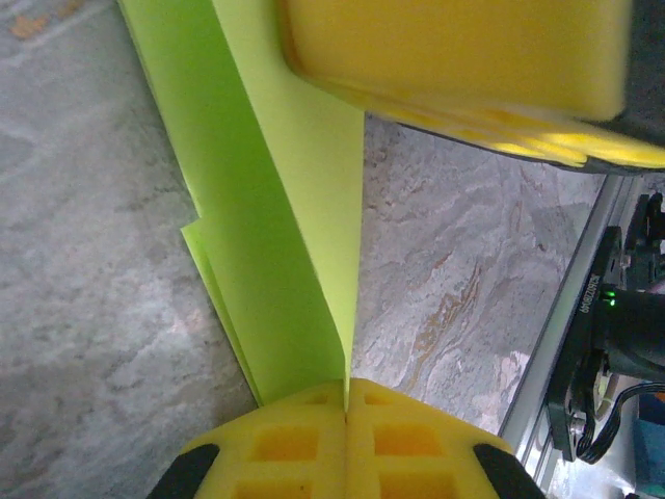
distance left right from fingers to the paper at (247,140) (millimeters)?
17 mm to the left
